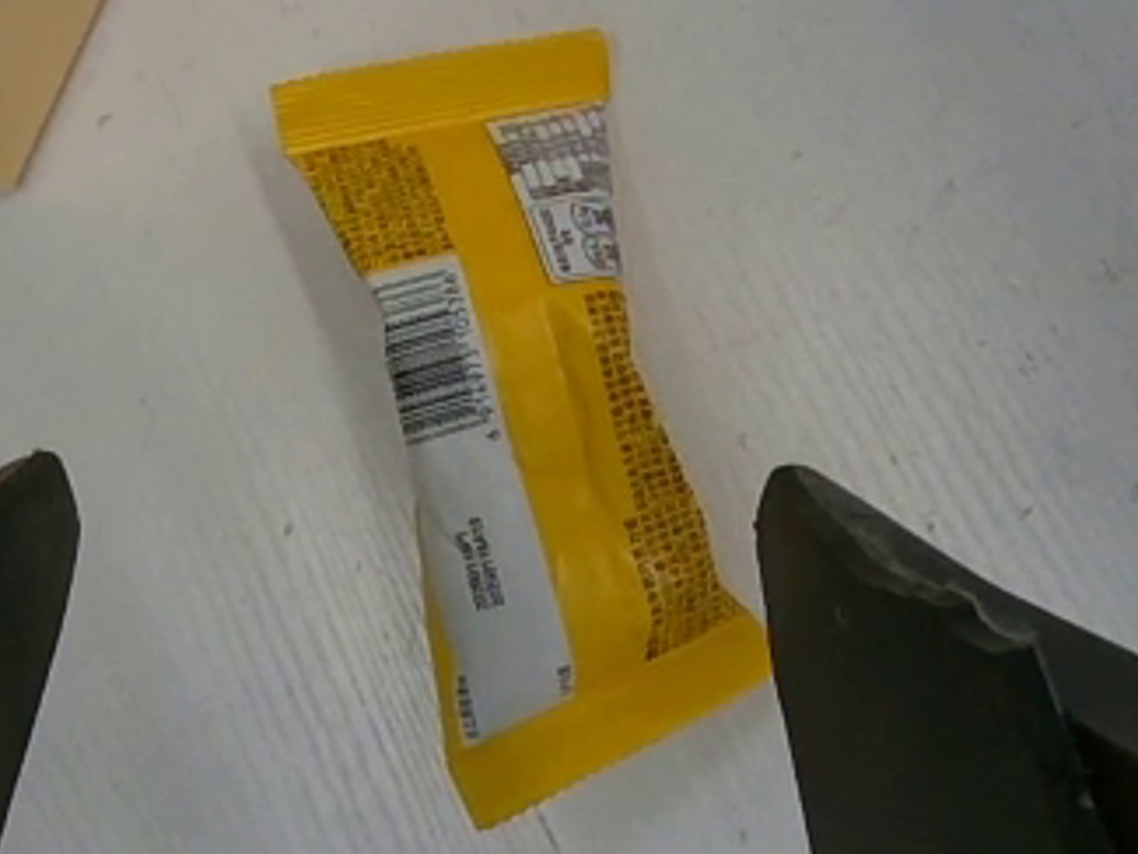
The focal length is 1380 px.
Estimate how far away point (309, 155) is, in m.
0.258
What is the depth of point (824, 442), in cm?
26.1
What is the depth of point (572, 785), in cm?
24.0
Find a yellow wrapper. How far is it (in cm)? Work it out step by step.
Location: (523, 432)
Edges: (432, 54), (619, 761)
Size in the image = sqrt((619 - 432)^2 + (761 - 54)^2) = 731 px
True size ≈ 13.5 cm
Distance = focal length * true size / size in the image = 1380 * 13.5 / 731 = 25.5 cm
